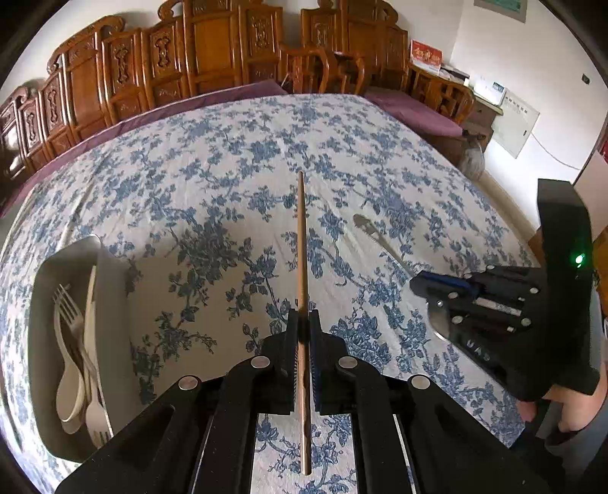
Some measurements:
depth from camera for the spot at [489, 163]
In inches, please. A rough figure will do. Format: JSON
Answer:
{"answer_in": 48}
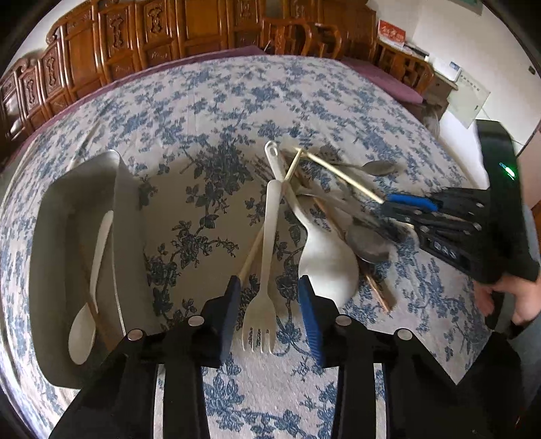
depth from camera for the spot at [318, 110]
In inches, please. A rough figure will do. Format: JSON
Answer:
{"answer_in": 12}
